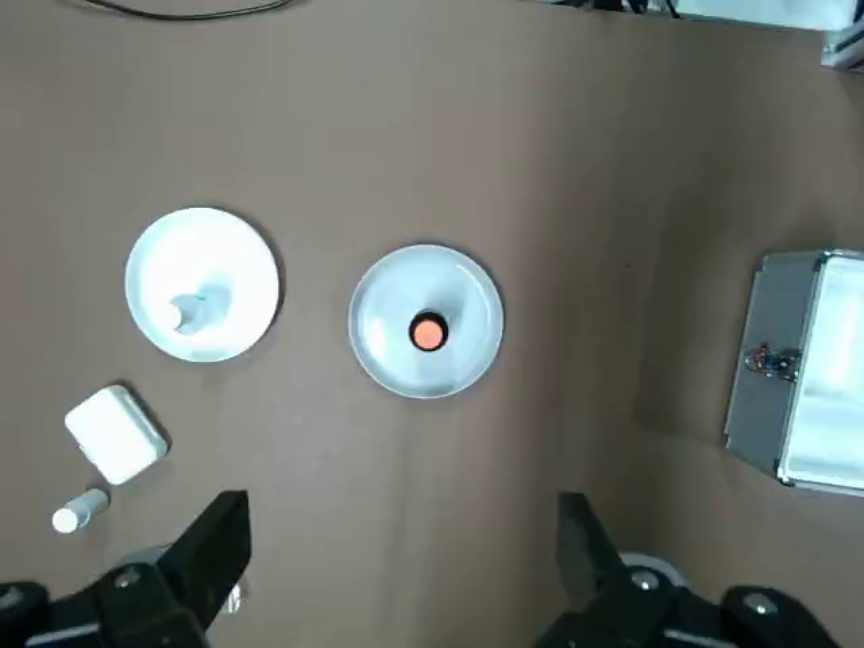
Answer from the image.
The horizontal direction the white plate located at (245,263) must move in the image to reach the gray plate located at (459,371) is right.
Sliding the white plate located at (245,263) over to the gray plate located at (459,371) would move it in the image in this vertical direction: down.
